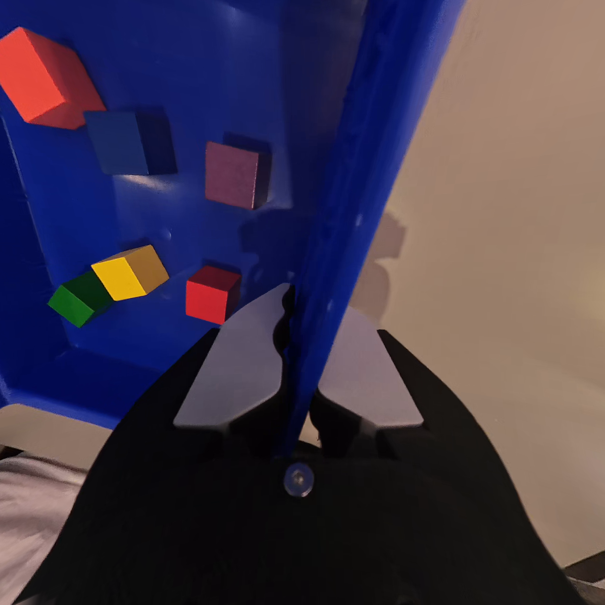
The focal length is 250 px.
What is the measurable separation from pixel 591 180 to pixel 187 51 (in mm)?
201

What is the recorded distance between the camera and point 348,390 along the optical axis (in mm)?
73

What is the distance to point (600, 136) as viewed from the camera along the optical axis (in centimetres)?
11.4

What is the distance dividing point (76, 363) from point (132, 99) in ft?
0.67

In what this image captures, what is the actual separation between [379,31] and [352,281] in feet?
0.23

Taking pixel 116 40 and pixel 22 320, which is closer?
pixel 116 40

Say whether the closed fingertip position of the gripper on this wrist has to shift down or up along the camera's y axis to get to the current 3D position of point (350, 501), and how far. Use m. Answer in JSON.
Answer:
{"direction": "down", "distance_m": 0.043}

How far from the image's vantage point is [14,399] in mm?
186

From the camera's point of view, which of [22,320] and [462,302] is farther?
[22,320]

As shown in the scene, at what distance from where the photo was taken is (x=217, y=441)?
0.06 m

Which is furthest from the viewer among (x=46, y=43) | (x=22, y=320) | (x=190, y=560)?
(x=22, y=320)

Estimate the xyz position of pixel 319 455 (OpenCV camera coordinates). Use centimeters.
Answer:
(1.7, 15.0, 24.9)

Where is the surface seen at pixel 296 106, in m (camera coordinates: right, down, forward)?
(-0.003, -0.094, 0.122)

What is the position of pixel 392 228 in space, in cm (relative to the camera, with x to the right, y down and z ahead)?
(5.1, -4.2, 14.5)

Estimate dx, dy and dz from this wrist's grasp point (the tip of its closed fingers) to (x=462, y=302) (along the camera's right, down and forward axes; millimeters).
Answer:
(102, 6, 15)

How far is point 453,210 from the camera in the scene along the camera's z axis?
0.448ft

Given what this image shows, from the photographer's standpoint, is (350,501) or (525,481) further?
(525,481)

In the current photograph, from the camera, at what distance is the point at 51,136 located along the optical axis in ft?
0.48

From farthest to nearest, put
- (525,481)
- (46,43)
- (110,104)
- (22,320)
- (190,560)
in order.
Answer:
(525,481), (22,320), (110,104), (46,43), (190,560)

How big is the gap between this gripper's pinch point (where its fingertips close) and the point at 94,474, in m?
0.11

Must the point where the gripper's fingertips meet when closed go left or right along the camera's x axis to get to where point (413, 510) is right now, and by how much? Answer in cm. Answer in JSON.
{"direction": "right", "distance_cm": 2.1}

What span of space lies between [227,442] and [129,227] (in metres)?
0.16

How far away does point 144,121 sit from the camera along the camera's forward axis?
0.12 m

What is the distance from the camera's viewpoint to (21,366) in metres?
0.19

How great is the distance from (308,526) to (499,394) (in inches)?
8.30

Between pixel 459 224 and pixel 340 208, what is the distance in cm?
10.1

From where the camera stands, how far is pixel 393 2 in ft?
0.20
